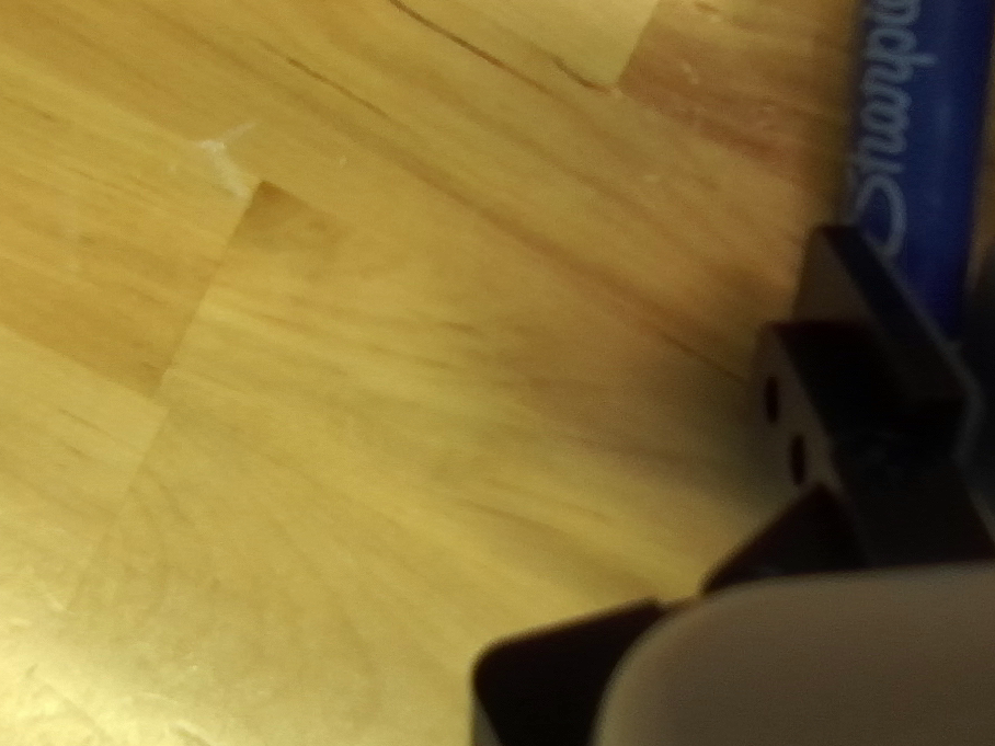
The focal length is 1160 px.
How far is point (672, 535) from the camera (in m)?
0.170
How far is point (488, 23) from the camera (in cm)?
16.5
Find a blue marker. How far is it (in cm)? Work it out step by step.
Location: (935, 71)
Edges: (862, 31), (993, 45)
Span in the image = √((993 - 862)² + (45 - 31)²) = 132 px
True span ≈ 1.7 cm
Depth = focal length · true span / span in the image = 1160 · 1.7 / 132 = 14.9 cm
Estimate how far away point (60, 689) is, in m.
0.168
